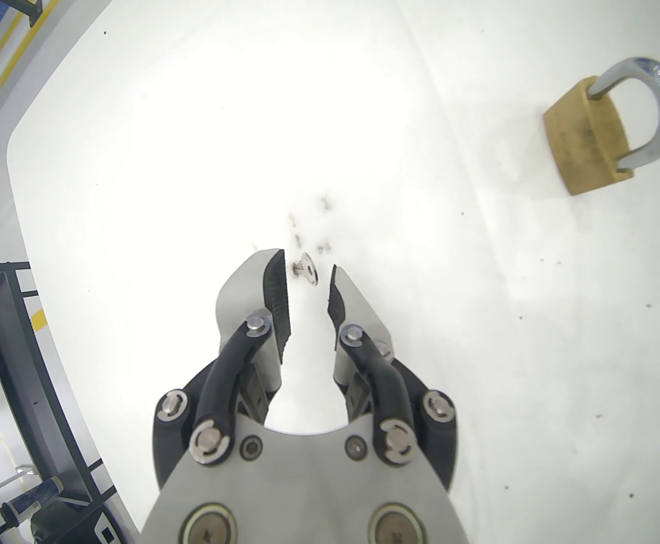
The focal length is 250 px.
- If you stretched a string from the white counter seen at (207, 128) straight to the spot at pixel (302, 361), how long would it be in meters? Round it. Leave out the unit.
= 0.18
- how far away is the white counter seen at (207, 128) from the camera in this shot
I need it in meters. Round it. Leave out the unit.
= 0.18
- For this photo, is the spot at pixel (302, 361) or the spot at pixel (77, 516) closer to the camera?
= spot at pixel (302, 361)
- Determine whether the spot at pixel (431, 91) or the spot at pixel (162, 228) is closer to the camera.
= spot at pixel (431, 91)
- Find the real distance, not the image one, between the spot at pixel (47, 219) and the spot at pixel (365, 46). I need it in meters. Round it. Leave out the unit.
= 0.35
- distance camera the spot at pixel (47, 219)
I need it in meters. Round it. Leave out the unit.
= 0.25
